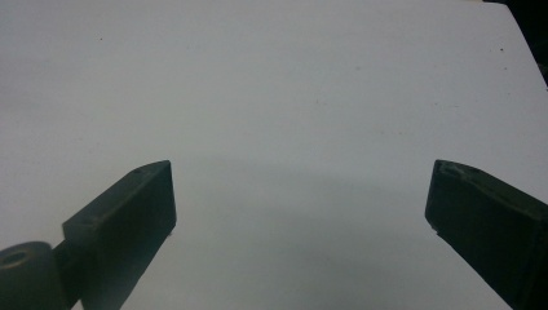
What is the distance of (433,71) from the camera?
22.2 cm

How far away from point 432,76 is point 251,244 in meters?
0.188

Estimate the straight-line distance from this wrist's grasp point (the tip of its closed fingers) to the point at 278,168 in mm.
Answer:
69

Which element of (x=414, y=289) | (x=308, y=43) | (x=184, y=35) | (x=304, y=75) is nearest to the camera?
(x=414, y=289)

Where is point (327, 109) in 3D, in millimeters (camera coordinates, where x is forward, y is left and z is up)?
(207, -40, 34)

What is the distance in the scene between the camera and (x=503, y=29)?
0.814 ft

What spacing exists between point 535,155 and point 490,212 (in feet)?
0.503

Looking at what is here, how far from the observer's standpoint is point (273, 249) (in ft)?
0.499

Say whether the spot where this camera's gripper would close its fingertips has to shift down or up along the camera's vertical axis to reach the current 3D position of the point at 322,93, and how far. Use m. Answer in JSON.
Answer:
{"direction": "up", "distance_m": 0.053}

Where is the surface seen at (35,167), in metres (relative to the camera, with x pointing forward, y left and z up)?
(0.195, 0.166, -0.009)

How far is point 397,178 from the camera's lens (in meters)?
0.172

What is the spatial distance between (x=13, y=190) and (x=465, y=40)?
365 mm

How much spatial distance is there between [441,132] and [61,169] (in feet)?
0.856

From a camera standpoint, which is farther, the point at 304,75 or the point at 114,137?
the point at 304,75

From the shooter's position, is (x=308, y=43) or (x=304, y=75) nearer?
(x=304, y=75)

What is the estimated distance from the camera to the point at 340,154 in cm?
18.4

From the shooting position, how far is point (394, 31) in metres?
0.255

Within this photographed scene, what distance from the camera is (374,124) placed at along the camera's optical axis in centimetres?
19.6

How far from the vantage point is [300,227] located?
158 mm

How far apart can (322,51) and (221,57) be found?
89 millimetres

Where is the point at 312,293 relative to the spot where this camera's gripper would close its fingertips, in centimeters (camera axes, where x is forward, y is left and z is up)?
(2.6, -1.0, -6.3)

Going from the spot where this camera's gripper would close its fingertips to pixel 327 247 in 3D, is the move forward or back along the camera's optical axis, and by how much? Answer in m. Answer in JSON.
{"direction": "forward", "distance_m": 0.039}

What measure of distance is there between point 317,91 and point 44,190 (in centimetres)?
20.2

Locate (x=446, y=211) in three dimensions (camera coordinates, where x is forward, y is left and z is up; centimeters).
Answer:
(8.4, -5.2, -1.7)

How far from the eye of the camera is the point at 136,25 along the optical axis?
0.292 meters

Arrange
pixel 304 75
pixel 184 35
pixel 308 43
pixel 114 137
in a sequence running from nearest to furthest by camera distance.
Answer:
pixel 114 137, pixel 304 75, pixel 308 43, pixel 184 35

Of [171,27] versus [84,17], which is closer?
[171,27]
